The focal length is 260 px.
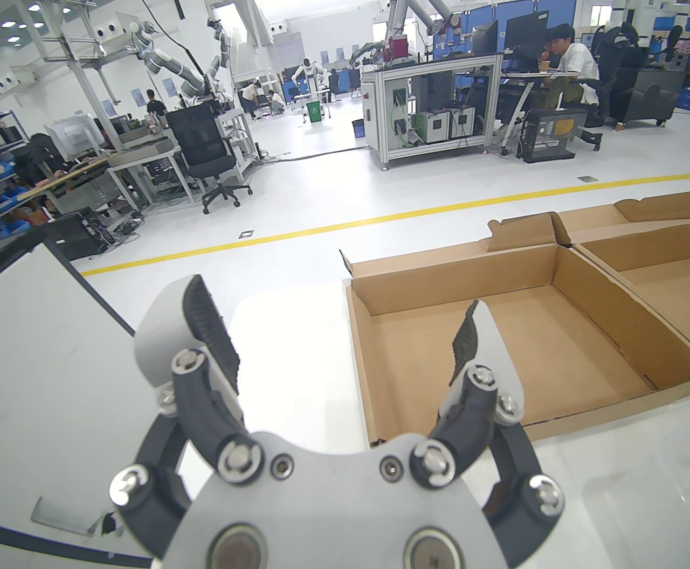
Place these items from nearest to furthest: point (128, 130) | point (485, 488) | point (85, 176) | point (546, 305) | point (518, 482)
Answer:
1. point (518, 482)
2. point (485, 488)
3. point (546, 305)
4. point (85, 176)
5. point (128, 130)

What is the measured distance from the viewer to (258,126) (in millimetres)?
5472

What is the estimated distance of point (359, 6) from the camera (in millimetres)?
4301

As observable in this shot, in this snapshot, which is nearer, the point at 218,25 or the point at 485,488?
the point at 485,488

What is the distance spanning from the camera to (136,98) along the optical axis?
3.37 metres

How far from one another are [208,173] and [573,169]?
3.60m

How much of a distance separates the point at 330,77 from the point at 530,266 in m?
6.75

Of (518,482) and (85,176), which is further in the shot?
(85,176)

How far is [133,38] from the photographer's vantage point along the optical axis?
2.49 metres

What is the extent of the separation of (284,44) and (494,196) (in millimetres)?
5740

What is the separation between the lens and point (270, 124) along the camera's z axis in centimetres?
553.9

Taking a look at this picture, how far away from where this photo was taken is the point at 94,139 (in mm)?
2991

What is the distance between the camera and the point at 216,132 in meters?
2.70

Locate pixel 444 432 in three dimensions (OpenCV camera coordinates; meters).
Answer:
(0.030, 0.039, 0.069)

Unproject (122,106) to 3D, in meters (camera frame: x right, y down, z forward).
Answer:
(-3.046, -2.583, 3.402)

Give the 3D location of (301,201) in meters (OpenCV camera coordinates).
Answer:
(-0.349, -0.884, 2.623)

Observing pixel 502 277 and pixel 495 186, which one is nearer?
pixel 502 277

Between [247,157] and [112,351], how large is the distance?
390.3 centimetres

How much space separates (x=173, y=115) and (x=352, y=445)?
3.47 m

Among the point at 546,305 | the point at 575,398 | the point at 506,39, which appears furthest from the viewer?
the point at 506,39

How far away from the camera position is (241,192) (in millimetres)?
3191

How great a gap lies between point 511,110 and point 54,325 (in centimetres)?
375.0

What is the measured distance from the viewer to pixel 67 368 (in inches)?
15.11
